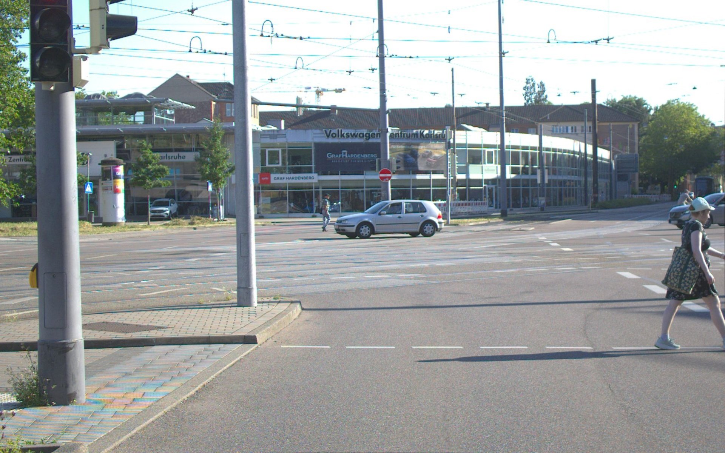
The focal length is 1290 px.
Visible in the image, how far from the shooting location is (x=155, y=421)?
8.81 meters

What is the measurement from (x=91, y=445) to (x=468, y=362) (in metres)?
5.10

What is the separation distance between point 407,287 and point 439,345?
26.1ft

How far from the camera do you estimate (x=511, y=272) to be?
82.1 feet

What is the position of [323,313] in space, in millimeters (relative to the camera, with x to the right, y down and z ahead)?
(-492, 1210, 17298)

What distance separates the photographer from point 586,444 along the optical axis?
8.21 m

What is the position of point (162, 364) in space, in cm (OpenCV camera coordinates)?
(-181, 130, 1184)

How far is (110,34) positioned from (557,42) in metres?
24.7

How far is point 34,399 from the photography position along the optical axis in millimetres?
9462

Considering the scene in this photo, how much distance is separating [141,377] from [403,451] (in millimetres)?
3753

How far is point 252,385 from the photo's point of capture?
35.1 feet

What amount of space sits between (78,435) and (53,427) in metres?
0.39

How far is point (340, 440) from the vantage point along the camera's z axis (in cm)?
826

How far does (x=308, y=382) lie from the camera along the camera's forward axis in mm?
10821

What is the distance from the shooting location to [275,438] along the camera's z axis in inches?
328

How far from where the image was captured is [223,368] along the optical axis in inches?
455

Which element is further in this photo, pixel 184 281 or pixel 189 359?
pixel 184 281

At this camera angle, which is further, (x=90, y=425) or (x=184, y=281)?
(x=184, y=281)

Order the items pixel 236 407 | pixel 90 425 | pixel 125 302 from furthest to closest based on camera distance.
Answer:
pixel 125 302, pixel 236 407, pixel 90 425

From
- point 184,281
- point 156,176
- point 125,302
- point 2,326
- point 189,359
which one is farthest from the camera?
point 156,176

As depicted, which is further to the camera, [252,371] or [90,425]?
[252,371]

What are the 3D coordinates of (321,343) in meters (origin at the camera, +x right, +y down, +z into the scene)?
(-0.41, 1.29, 13.78)

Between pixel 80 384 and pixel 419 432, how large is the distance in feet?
8.53
